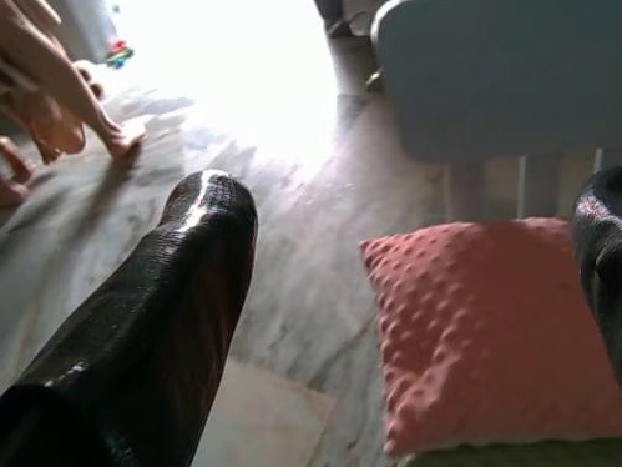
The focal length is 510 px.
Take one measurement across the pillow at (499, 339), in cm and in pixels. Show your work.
Actual span ≈ 22.0 cm
Opposite edges: (486, 224), (512, 441)
Apparent span = sqrt((512 - 486)^2 + (441 - 224)^2) = 219 px
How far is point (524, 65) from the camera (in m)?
0.537
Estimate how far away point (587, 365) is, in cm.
45.5
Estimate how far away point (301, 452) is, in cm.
84.3
